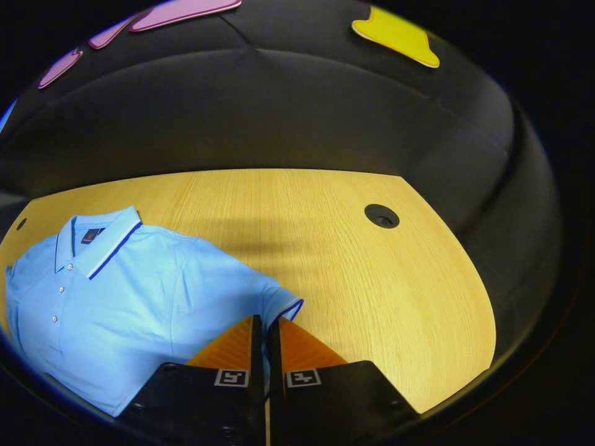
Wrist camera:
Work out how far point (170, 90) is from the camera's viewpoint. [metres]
0.171 m.
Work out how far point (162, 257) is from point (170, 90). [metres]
0.255 m.
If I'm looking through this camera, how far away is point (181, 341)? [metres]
0.113 m.
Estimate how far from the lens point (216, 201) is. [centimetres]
25.0 cm.
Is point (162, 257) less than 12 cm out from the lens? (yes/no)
No.
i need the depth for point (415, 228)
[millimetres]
251 mm.
